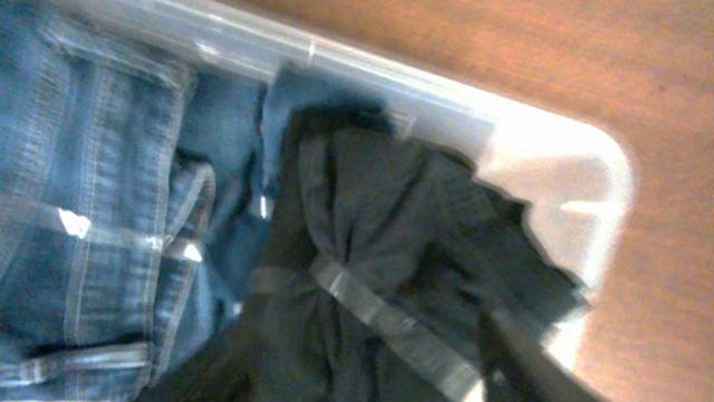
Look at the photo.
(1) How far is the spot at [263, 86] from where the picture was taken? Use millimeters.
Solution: About 211 mm.
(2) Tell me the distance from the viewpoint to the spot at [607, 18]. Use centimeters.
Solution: About 29.8 cm.
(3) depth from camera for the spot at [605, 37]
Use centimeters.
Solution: About 29.8 cm.
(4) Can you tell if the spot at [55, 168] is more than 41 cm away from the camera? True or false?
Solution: False.
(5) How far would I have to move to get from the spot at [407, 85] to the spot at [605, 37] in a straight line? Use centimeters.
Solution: About 23.7 cm.
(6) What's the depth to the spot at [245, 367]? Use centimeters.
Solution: About 8.2 cm.
